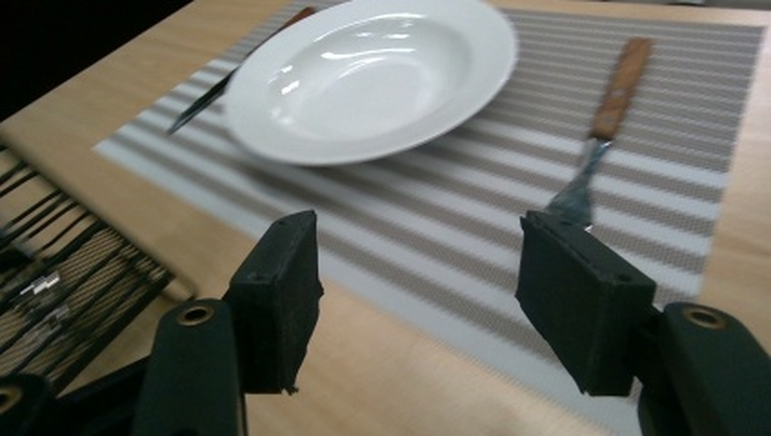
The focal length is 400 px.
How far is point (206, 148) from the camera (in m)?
0.322
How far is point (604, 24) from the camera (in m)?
0.311
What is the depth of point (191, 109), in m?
0.363
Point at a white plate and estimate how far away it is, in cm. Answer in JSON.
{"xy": [380, 71], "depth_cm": 32.3}
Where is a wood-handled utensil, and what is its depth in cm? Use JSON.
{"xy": [568, 206], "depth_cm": 21.2}
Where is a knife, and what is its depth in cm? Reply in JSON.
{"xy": [213, 95], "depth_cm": 37.2}
